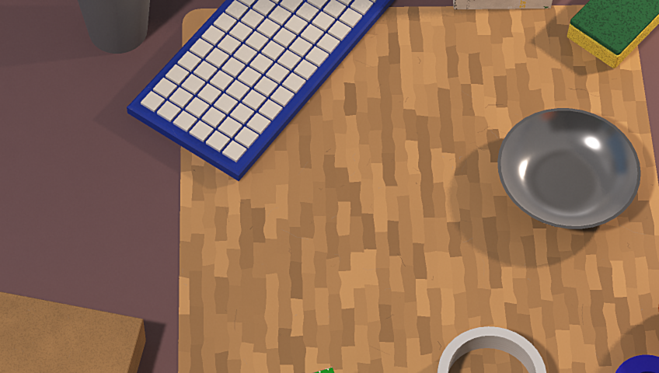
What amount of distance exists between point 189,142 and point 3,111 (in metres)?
0.182

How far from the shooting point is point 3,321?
1567 millimetres

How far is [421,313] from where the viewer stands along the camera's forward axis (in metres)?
1.629

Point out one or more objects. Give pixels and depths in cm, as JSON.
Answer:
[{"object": "bowl", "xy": [569, 168], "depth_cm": 170.9}]

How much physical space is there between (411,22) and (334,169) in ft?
0.613

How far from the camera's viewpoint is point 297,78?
1.738m

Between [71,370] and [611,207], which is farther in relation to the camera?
[611,207]

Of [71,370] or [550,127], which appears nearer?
[71,370]

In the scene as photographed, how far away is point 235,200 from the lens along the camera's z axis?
5.528 ft

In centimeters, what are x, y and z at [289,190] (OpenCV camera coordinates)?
(-3.7, 0.4, 169.2)

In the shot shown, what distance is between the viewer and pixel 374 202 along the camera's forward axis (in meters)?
1.688

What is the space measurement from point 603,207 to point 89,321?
18.88 inches

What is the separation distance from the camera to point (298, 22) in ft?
5.818

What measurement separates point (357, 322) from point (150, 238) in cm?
20.5

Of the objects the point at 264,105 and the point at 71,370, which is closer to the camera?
the point at 71,370

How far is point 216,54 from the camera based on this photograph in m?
1.751

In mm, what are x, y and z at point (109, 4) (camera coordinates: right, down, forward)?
(-202, -167, 1688)

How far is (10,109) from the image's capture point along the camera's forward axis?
5.685ft
